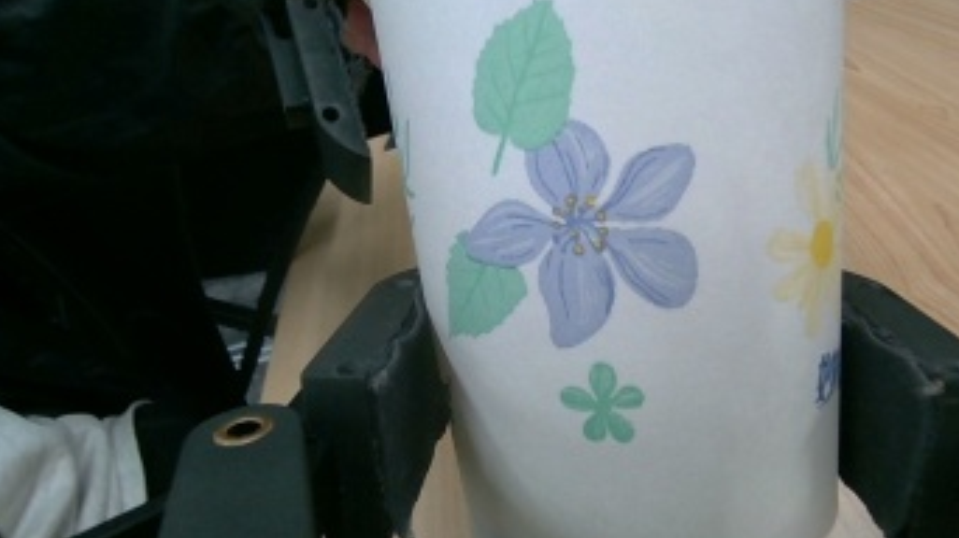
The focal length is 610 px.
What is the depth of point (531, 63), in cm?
6.2
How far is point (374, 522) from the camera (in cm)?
6.9
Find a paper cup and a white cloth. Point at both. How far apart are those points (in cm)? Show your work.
Paper cup: pixel (612, 71), depth ≈ 6.1 cm
White cloth: pixel (60, 463), depth ≈ 26.9 cm
Offset in the image plane ≈ 25.4 cm
Depth offset = 26.9 - 6.1 = 20.8 cm
Distance = √(offset in the image plane² + depth offset²) = √(25.4² + 20.8²) = 32.8 cm
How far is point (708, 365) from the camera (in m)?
0.068
